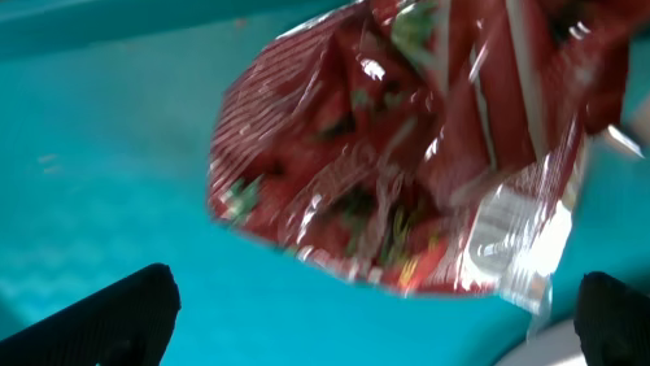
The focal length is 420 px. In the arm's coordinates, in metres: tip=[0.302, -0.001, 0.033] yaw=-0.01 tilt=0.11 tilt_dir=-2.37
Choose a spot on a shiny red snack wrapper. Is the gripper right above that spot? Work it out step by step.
Shiny red snack wrapper: at (411, 112)
Going straight down, the gripper lands at: (377, 254)
Error right in the image: about 0.007 m
Error up in the image: about 0.038 m
Image right, in the arm's axes = (cos(yaw), sin(yaw)) = (cos(-0.01), sin(-0.01)) = (1.000, -0.010)
Image up, in the arm's axes = (-sin(yaw), cos(yaw)) = (0.010, 1.000)
Move = error right * image right + error up * image up = 0.007 * (1.000, -0.010) + 0.038 * (0.010, 1.000) = (0.007, 0.038) m
Goal = tip + move = (0.302, -0.001) + (0.007, 0.038) = (0.309, 0.037) m
Distance to move = sqrt(0.007^2 + 0.038^2) = 0.039 m
Lined up (within 0.02 m)? 0.039 >= 0.02, so no
